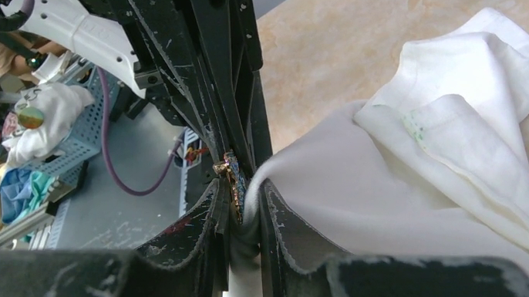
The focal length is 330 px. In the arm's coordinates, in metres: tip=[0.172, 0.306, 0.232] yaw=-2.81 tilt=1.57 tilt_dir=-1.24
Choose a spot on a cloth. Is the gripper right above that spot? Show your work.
Cloth: at (429, 190)
Where the gripper would land: (245, 184)
Error right in the image ≈ 0.067 m
Error up in the image ≈ 0.062 m
Image right, in the arm's axes = (cos(yaw), sin(yaw)) = (cos(-2.81), sin(-2.81)) = (-0.946, -0.326)
Image up, in the arm's axes = (-sin(yaw), cos(yaw)) = (0.326, -0.946)
Move = error right * image right + error up * image up = 0.067 * (-0.946, -0.326) + 0.062 * (0.326, -0.946) = (-0.043, -0.080) m
Goal = tip + move = (0.172, 0.306) + (-0.043, -0.080) = (0.129, 0.226) m
Length of the move = sqrt((-0.043)^2 + (-0.080)^2) = 0.091 m
Lined up (within 0.02 m)? 0.091 >= 0.02, so no
